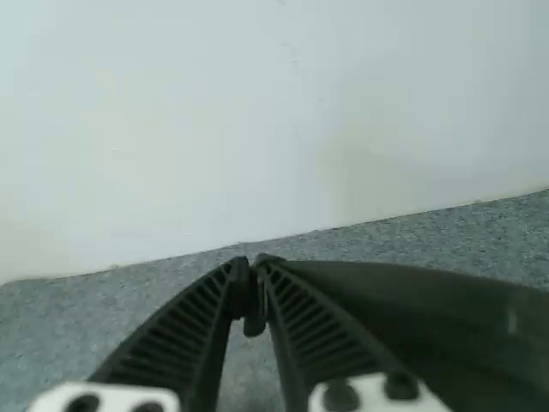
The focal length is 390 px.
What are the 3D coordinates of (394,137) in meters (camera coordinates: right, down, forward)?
(0.139, -0.078, 0.443)

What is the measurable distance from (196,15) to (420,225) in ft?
1.197

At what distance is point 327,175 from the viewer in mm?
474

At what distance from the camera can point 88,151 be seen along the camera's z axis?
430 mm

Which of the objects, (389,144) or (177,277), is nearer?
(389,144)

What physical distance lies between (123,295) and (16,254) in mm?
164

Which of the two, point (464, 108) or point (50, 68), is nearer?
point (50, 68)

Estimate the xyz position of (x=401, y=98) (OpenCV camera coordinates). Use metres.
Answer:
(0.136, -0.114, 0.409)

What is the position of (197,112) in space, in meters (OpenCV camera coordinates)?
(-0.078, -0.098, 0.405)

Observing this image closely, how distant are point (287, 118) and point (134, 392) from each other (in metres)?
0.368

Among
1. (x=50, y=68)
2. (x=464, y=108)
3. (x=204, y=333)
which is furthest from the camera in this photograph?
(x=464, y=108)

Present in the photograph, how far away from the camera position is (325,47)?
1.199 feet

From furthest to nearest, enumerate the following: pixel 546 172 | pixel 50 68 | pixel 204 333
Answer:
pixel 546 172 > pixel 50 68 > pixel 204 333

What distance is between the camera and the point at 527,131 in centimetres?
45.1

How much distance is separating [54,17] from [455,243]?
48.5 centimetres

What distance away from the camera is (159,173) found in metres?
0.455

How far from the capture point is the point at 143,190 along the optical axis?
47.0cm

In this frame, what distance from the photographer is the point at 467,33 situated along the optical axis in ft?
1.205

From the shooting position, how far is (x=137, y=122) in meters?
0.409

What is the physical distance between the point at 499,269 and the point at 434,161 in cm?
14.4

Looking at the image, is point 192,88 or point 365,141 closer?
point 192,88

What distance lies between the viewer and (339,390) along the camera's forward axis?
0.250 ft

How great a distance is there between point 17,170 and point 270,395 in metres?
0.373
